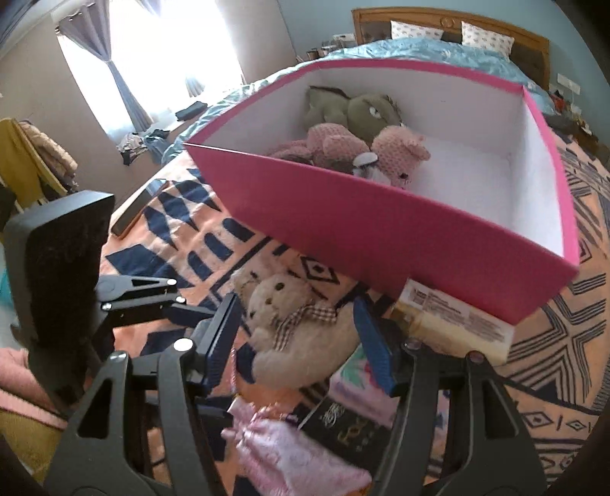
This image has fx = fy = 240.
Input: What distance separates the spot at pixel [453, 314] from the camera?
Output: 9.5 cm.
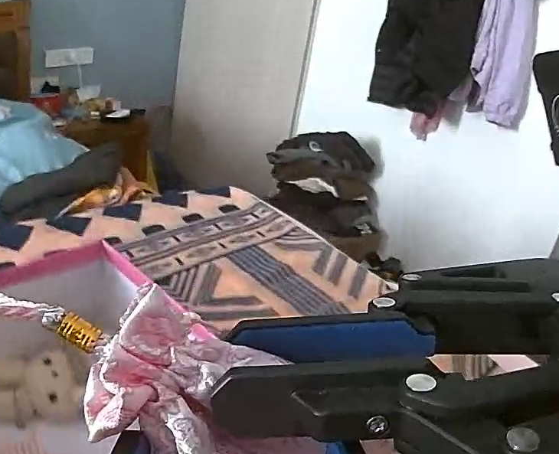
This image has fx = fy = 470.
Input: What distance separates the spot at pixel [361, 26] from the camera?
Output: 169.8 cm.
